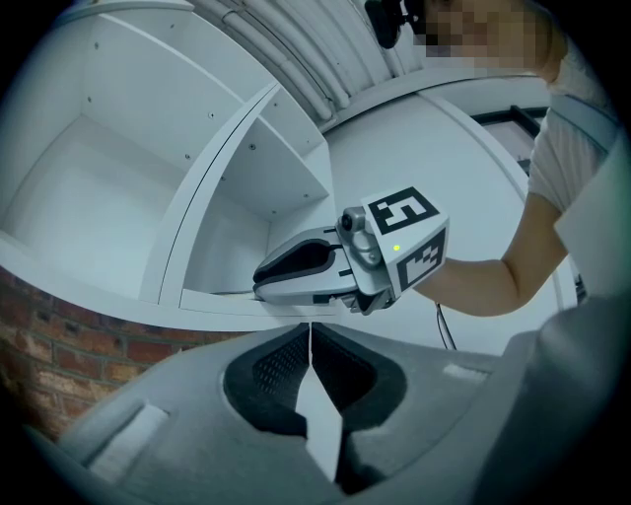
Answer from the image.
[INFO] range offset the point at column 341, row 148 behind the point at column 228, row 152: 86.1 cm
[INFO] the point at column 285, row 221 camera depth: 47.2 cm
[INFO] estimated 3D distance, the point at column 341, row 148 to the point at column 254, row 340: 128.0 cm
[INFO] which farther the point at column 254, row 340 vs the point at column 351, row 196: the point at column 351, row 196
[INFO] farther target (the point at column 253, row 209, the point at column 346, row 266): the point at column 253, row 209
